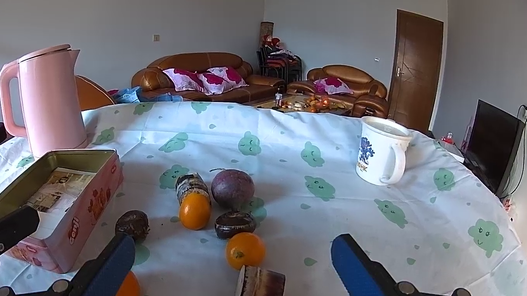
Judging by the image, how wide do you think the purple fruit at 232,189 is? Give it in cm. 4.9
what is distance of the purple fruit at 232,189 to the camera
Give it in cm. 27.0
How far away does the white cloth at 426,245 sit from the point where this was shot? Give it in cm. 21.6
